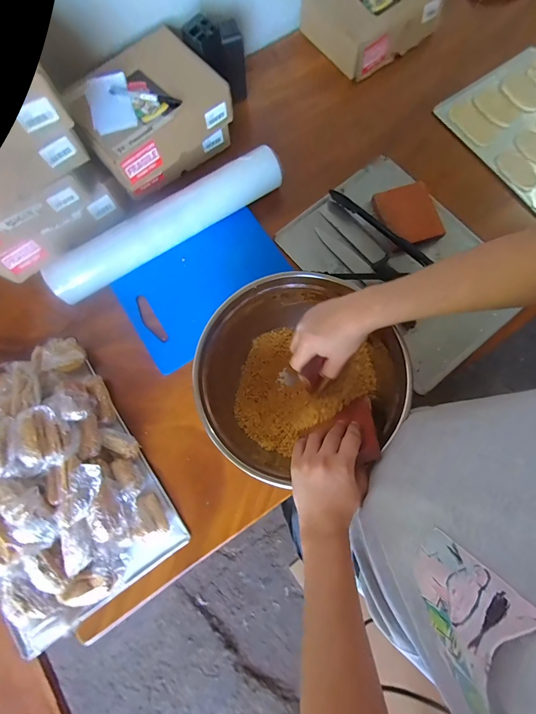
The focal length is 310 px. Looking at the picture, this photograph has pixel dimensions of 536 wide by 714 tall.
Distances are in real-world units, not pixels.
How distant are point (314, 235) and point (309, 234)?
0.01 metres

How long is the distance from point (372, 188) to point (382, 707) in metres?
0.84

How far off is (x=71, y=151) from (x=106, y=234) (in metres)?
0.14

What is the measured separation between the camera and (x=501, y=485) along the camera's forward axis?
22.7cm

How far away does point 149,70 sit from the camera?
0.60 m

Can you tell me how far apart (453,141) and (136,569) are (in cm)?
113.1

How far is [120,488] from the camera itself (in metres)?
0.53

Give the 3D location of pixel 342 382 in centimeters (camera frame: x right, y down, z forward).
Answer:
(12.5, 4.3, 51.7)

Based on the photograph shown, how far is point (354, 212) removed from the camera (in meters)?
0.67

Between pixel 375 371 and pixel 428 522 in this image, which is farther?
pixel 375 371

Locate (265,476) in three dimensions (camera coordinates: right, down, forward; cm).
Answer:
(-0.4, 16.3, 41.7)

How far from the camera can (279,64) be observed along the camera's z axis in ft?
2.50

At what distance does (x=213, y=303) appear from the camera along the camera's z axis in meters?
0.66

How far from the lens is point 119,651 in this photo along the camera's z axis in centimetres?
115.2

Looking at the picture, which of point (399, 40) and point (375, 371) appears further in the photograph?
point (399, 40)

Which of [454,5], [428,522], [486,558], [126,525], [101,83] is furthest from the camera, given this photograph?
[454,5]

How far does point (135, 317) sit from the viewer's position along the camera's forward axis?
0.63m

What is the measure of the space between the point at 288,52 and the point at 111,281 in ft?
2.38

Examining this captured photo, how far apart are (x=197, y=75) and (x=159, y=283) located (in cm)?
39.6

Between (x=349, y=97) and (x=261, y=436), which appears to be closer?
(x=261, y=436)

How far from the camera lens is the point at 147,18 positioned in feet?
2.20

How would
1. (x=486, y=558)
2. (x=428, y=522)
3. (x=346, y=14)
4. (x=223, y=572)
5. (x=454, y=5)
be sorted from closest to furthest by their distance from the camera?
(x=486, y=558)
(x=428, y=522)
(x=346, y=14)
(x=454, y=5)
(x=223, y=572)

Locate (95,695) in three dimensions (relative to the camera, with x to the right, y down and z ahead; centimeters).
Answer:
(-61.8, 121.4, 110.1)
